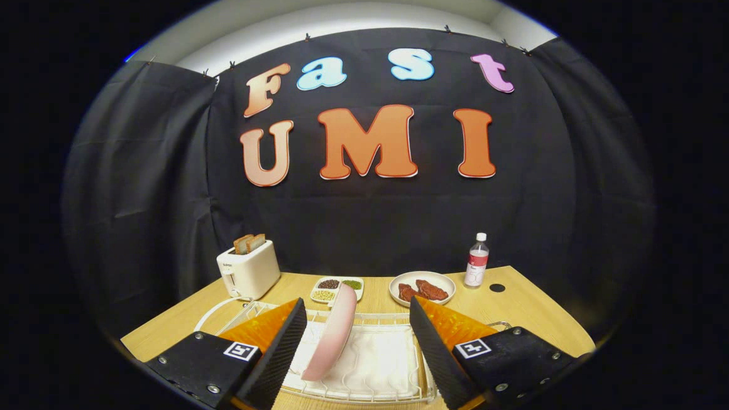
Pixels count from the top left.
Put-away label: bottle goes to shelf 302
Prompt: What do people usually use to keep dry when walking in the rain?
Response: An umbrella or a raincoat

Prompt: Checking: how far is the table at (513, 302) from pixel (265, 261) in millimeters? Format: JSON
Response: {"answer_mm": 742}

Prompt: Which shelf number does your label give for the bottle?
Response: Shelf 302

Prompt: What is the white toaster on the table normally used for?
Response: It is used for browning slices of bread.

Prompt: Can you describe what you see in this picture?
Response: A gripper's two jaws reach over a wooden table holding a white rack with a pink item in it, an appliance, plates of food and a bottle, with large colorful letters on a black curtain behind.

